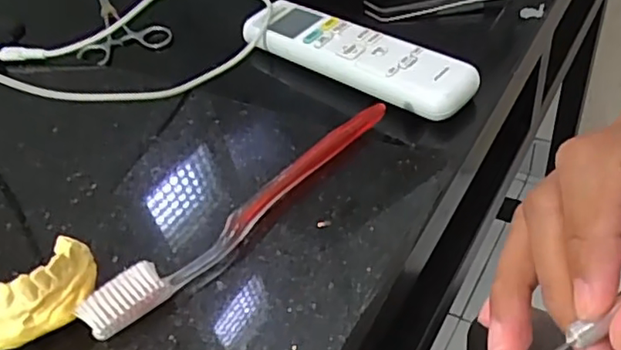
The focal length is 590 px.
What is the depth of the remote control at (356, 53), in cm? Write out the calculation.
Edge pixels: (266, 26), (471, 99)
Actual size across the line of sight ≈ 14.6 cm
Size in the image = √((471 − 266)² + (99 − 26)²) = 218 px
Depth = focal length × actual size ÷ size in the image = 590 × 14.6 ÷ 218 = 39.5 cm
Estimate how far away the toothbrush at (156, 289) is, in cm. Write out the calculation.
Edge pixels: (77, 319), (385, 113)
Actual size across the line of sight ≈ 18.4 cm
Size in the image = √((385 − 77)² + (319 − 113)²) = 371 px
Depth = focal length × actual size ÷ size in the image = 590 × 18.4 ÷ 371 = 29.3 cm
